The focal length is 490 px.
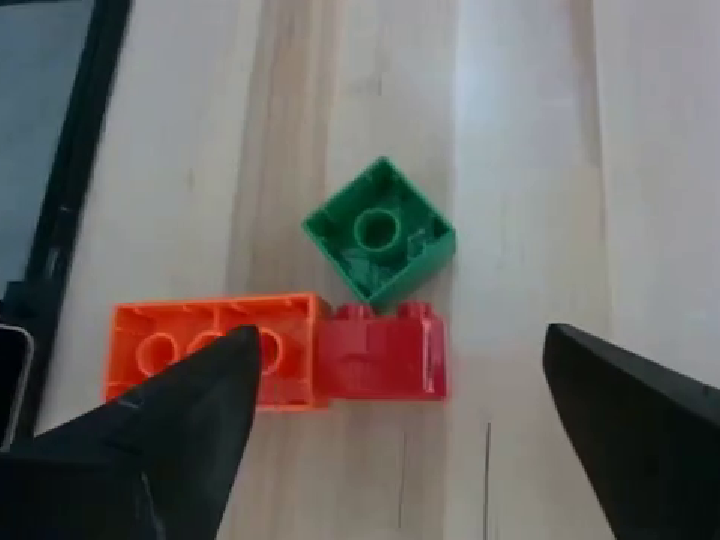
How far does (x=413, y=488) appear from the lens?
141 mm

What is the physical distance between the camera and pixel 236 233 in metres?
0.174

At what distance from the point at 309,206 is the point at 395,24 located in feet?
0.258

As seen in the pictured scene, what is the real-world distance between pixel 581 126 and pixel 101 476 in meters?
0.162

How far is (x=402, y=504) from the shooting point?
14.0 centimetres

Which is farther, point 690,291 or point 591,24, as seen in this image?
point 591,24

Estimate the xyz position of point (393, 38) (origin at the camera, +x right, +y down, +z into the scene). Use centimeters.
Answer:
(1.3, -8.7, 18.3)

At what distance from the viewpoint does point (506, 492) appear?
0.136 m

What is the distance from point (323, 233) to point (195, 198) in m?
0.063

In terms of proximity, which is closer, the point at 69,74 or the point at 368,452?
the point at 368,452

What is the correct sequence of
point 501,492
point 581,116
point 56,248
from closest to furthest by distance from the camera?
point 501,492 → point 581,116 → point 56,248

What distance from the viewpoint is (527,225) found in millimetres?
154

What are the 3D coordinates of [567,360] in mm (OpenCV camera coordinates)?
(41, 18, 96)

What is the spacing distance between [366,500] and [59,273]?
139 millimetres

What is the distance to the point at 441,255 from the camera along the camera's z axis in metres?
0.145

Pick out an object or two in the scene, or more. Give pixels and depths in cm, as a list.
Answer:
- green block (378, 231): 14.5 cm
- orange block (198, 318): 14.7 cm
- red block (384, 357): 12.9 cm

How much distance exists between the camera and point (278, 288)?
0.543ft

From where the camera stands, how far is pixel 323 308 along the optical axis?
0.141 metres
